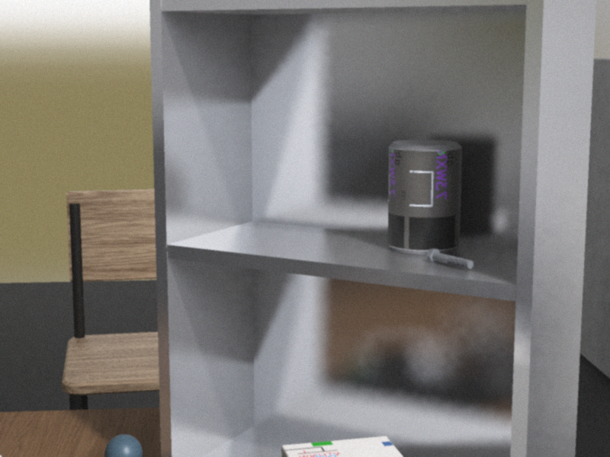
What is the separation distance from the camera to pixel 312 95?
1195mm

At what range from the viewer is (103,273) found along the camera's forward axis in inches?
109.86

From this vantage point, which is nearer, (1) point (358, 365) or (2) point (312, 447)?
(2) point (312, 447)

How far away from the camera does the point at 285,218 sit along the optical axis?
4.063 feet

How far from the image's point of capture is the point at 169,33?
1.090 m

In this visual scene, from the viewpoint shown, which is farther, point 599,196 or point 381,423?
point 599,196

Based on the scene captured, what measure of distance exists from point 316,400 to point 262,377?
0.077 m

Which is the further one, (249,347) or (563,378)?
(249,347)

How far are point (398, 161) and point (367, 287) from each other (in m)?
0.195

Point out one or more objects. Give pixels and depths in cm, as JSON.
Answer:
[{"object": "bolt", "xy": [438, 257], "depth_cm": 101.6}]

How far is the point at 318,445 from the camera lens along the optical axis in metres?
0.856

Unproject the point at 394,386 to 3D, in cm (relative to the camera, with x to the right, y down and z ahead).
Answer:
(10.2, 18.0, 120.0)

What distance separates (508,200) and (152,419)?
0.567m

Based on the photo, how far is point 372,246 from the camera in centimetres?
110.7

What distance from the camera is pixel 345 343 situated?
1223 mm

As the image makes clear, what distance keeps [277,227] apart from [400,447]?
0.290 meters

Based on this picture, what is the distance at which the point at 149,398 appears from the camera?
12.140 ft

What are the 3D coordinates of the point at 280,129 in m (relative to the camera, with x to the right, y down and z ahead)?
(-0.028, -0.115, 1.223)
